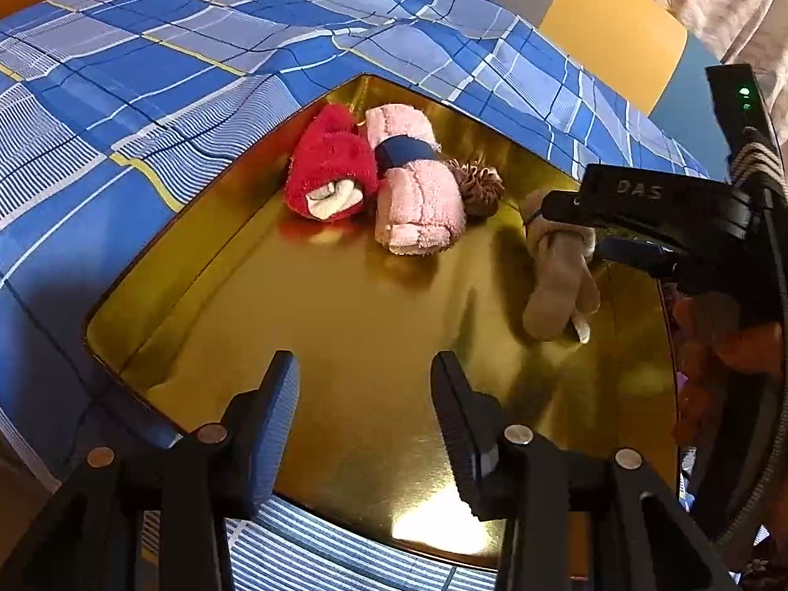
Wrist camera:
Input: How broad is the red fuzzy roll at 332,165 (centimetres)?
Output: about 5.3 centimetres
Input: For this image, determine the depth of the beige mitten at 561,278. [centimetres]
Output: about 22.0 centimetres
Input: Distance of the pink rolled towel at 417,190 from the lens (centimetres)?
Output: about 21.1 centimetres
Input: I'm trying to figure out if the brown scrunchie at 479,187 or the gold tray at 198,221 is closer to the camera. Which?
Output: the gold tray
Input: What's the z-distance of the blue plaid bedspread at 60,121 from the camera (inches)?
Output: about 8.6 inches
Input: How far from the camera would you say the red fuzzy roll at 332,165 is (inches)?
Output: about 8.8 inches
